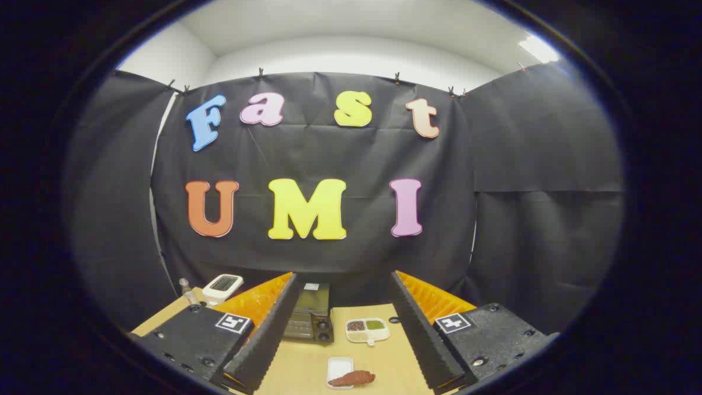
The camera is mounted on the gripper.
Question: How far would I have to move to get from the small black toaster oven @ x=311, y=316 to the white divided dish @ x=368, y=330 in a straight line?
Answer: 0.273 meters.

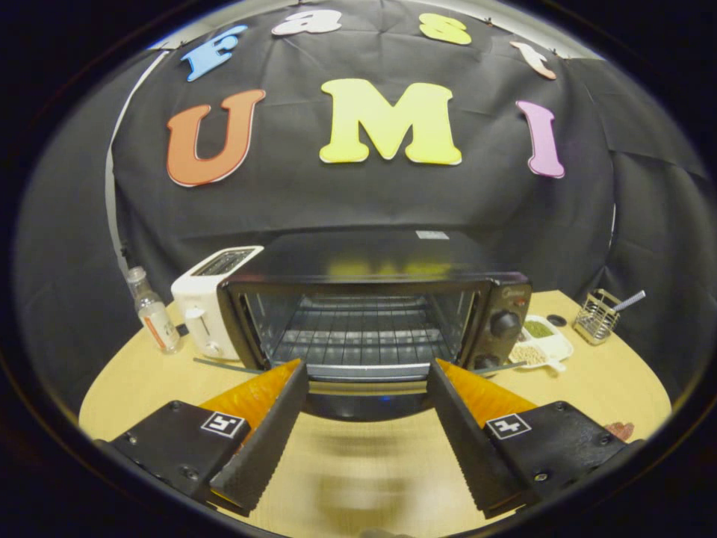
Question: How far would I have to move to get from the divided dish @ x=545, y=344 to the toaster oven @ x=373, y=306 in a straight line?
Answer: 0.342 meters.

